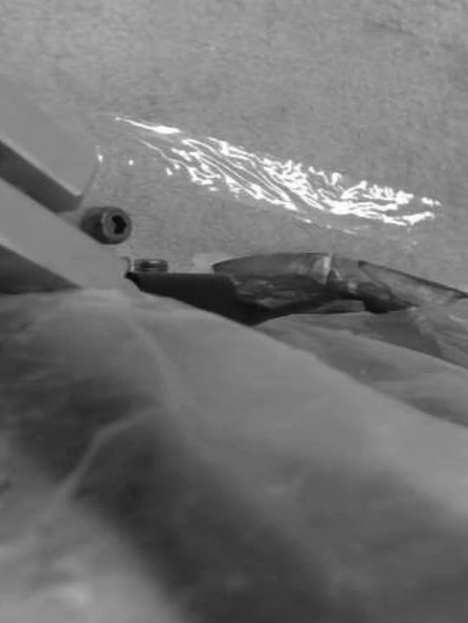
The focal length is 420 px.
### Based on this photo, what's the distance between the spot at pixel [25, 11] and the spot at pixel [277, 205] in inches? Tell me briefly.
8.3 inches

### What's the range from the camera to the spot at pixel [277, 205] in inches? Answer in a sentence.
Its depth is about 13.5 inches.

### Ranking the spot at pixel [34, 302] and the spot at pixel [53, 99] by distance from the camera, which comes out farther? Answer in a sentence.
The spot at pixel [53, 99] is deeper.

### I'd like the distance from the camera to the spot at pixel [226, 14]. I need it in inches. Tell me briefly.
Somewhere near 12.1 inches.

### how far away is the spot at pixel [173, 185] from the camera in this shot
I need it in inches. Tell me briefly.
Approximately 13.5 inches.

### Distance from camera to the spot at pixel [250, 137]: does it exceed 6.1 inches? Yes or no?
yes

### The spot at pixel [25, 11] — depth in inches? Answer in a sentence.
The camera is 12.3 inches from the spot at pixel [25, 11].

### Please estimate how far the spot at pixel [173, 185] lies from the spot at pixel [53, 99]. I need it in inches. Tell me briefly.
Close to 3.9 inches.

